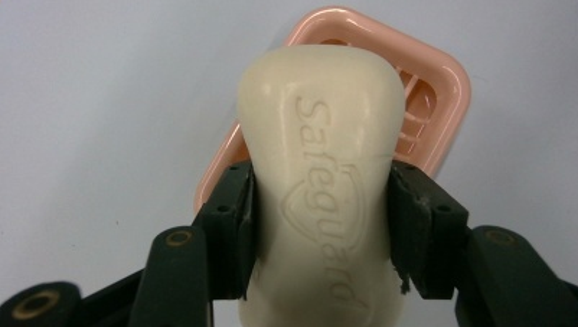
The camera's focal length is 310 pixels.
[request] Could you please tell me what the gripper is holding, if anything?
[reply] The gripper is holding a cream-coloured bar of Safeguard soap.
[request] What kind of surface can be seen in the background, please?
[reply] A plain, pale whitish surface
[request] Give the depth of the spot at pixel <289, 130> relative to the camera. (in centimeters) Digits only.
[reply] 7.5
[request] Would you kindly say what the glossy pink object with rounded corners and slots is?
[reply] It is a pink soap dish.
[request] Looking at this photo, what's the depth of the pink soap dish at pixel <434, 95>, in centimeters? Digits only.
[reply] 14.5
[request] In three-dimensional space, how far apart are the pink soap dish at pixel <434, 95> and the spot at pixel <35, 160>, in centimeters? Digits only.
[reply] 23.3
